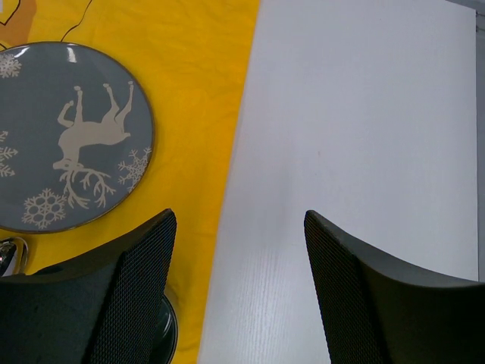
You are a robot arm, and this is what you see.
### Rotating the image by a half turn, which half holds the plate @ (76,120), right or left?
Right.

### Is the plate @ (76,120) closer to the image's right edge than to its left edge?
No.

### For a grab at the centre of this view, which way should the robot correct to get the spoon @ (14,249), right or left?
Left.

